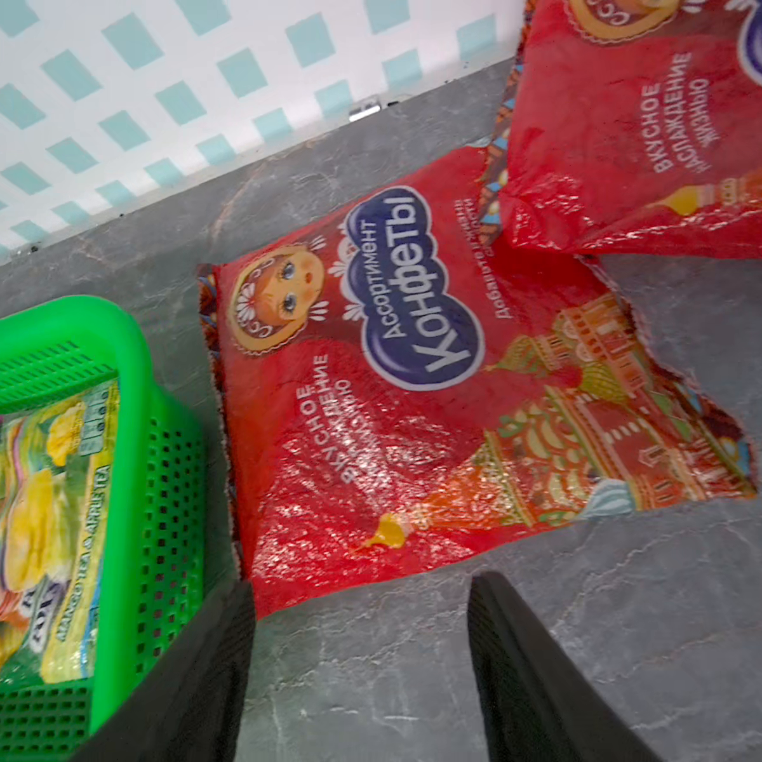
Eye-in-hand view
To get the green basket near (66, 345) more centred, should the arm rotate the camera a bit right?
no
Pushing the green basket near (66, 345) leftward: does that bring it nearer the image centre?
no
